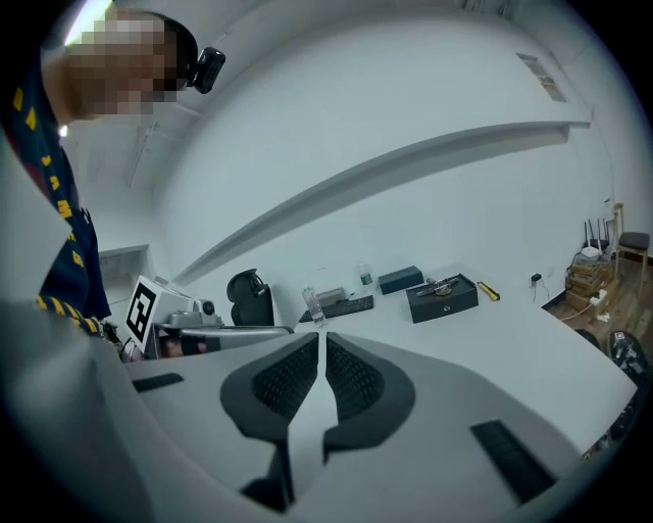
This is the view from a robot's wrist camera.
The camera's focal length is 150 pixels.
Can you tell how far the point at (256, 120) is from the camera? 86.3 cm
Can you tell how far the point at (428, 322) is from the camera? 44.9 cm
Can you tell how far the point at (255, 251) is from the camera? 120.7 cm
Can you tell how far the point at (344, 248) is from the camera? 98.9 cm
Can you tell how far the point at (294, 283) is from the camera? 114.4 cm
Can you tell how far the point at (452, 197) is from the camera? 74.0 cm
